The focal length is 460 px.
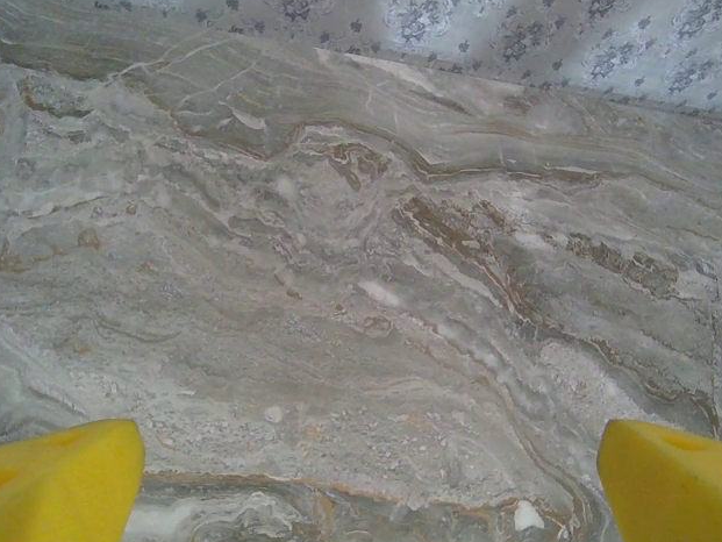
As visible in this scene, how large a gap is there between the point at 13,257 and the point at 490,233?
0.348 meters

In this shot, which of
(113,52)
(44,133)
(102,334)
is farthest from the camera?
(113,52)

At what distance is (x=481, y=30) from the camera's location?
0.459 m

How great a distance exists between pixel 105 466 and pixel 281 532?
0.212 metres

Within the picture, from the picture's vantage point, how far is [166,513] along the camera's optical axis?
247mm

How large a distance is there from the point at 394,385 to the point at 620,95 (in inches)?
18.60

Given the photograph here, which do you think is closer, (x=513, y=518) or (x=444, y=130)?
(x=513, y=518)

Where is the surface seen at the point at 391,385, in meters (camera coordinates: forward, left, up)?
(0.312, -0.021, -0.078)

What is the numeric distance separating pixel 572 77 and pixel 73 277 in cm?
53.7

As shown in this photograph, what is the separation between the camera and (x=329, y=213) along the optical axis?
36.0 cm

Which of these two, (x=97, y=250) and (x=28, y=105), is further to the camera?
(x=28, y=105)

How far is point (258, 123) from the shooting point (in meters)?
0.379

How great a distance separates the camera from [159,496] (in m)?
0.250

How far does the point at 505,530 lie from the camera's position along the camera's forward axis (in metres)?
0.289

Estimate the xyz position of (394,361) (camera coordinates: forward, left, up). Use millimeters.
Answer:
(320, -24, -63)

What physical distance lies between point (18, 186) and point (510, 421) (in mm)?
375

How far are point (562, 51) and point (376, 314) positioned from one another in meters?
0.373

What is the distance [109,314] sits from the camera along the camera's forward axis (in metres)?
0.284

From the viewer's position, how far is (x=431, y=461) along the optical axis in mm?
297

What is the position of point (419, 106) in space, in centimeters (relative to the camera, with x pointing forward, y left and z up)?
(43.9, -5.6, 15.8)

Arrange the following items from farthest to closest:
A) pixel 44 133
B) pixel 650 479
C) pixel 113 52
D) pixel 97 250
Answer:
pixel 113 52 > pixel 44 133 > pixel 97 250 > pixel 650 479

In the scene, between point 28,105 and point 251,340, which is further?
point 28,105

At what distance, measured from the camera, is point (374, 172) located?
15.33 inches
